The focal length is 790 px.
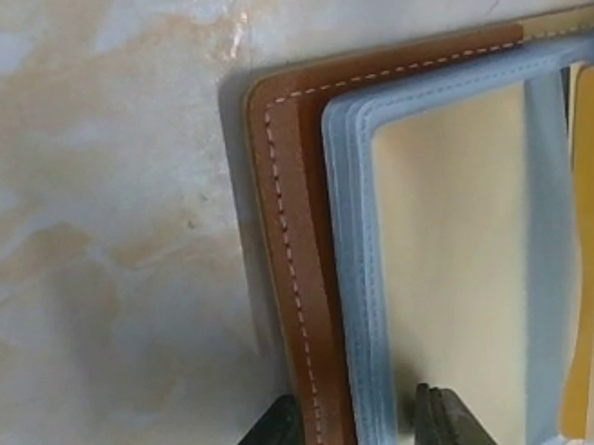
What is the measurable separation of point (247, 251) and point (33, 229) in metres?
0.04

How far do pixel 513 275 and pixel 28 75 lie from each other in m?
0.09

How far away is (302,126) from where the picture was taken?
0.13 metres

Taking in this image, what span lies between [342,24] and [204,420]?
7.4cm

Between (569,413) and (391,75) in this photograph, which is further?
(569,413)

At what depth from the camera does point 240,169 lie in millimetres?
133

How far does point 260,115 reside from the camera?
0.415 ft

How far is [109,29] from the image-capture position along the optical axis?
0.12 metres

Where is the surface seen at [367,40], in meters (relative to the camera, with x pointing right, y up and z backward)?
(0.012, 0.031, -0.137)

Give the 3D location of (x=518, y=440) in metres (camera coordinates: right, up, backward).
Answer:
(0.049, -0.048, -0.167)

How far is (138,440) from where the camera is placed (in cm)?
13.8

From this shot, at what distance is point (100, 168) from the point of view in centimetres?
12.3

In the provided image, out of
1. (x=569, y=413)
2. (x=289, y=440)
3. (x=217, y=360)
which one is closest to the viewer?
(x=289, y=440)

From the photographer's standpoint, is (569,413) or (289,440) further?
(569,413)

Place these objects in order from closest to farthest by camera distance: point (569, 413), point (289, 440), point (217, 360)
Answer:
point (289, 440), point (217, 360), point (569, 413)

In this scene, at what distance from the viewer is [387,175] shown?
0.430 feet

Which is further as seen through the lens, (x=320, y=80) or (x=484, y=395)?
(x=484, y=395)

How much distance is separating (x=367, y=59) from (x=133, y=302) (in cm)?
5.6

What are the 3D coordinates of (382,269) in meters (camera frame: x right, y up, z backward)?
(0.015, -0.008, -0.135)

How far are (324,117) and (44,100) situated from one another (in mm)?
42

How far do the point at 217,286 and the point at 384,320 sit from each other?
30 mm

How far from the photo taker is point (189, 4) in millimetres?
122

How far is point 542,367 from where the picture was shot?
0.16m
